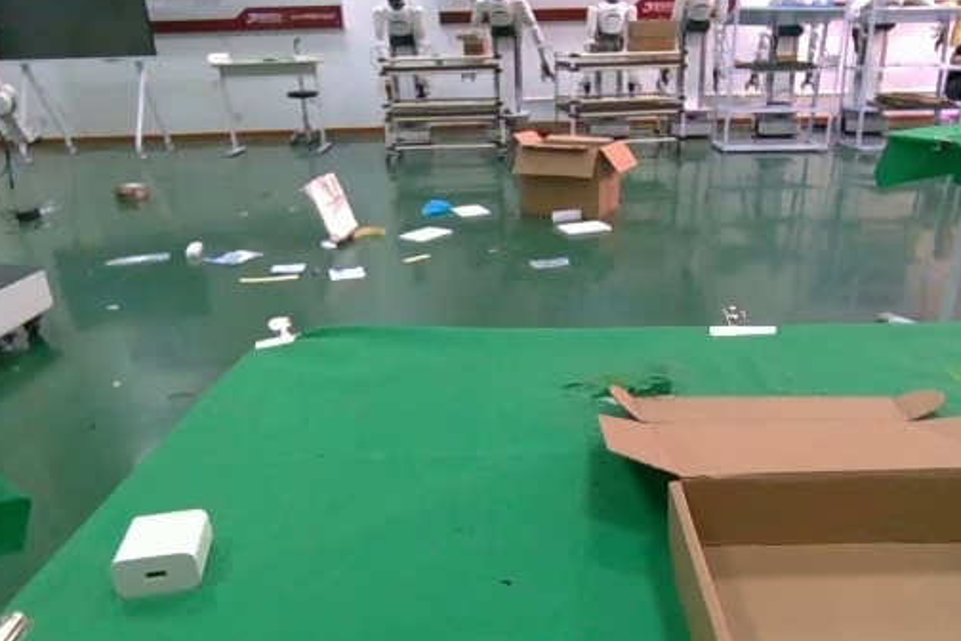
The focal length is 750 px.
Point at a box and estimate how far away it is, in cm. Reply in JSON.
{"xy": [565, 172], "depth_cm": 391.3}
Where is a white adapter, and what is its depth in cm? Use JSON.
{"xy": [163, 554], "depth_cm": 46.5}
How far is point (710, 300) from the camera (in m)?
2.955
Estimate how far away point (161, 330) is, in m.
2.764
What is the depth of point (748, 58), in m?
4.998
